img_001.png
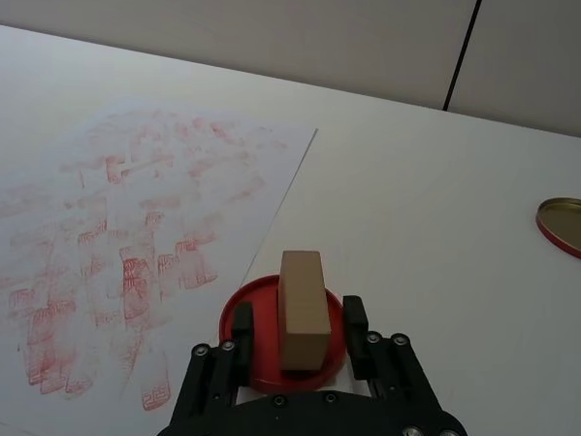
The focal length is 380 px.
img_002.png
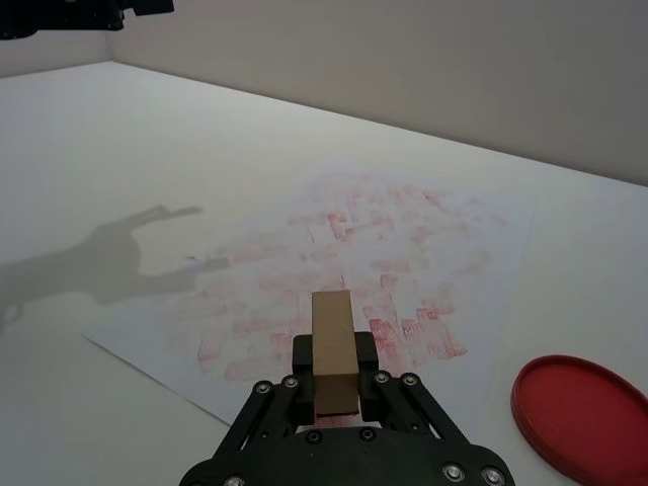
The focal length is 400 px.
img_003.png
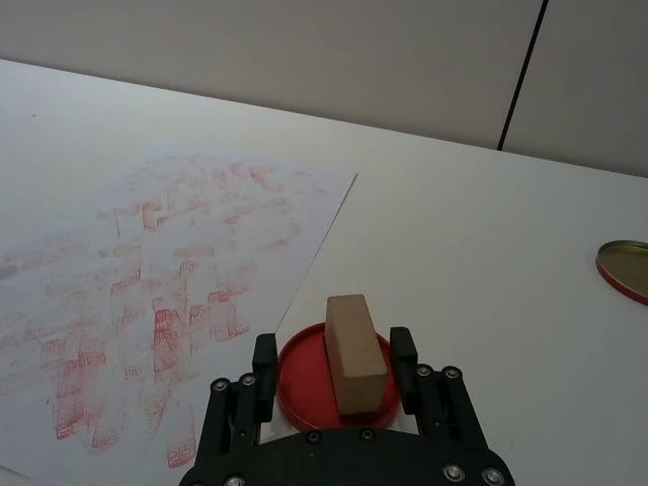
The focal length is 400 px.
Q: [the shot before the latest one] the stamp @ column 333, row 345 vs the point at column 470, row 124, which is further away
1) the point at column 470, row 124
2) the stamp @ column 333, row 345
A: 1) the point at column 470, row 124
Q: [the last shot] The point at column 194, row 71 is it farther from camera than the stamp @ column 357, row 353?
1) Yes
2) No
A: 1) Yes
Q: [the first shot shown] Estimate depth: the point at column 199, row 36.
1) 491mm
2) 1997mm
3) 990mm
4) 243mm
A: 1) 491mm
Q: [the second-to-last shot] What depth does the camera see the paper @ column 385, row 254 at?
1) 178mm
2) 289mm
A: 2) 289mm
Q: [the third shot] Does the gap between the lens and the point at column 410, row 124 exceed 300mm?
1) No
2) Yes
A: 2) Yes
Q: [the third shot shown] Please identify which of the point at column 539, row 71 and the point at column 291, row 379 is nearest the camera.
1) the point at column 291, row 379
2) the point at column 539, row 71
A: 1) the point at column 291, row 379
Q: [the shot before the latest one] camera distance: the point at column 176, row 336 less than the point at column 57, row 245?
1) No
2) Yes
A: 2) Yes
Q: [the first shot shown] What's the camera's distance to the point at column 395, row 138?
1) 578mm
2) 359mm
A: 2) 359mm
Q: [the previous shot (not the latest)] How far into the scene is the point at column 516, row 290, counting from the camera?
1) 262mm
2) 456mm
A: 1) 262mm
